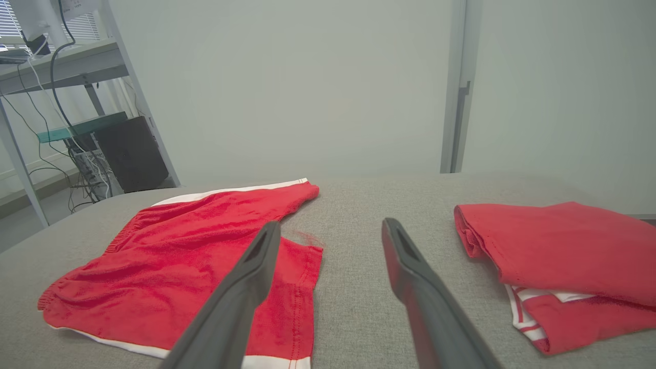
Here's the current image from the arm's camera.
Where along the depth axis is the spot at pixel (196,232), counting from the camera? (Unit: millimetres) It's about 356 mm away.
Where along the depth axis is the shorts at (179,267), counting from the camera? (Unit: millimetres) It's about 304 mm away.
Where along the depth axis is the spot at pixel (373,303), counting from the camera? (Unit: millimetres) It's about 242 mm away.
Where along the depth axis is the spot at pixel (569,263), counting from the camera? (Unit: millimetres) It's about 218 mm away.
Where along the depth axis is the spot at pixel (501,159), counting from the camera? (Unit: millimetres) It's about 759 mm away.
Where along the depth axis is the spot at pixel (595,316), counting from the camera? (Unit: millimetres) It's about 193 mm away.
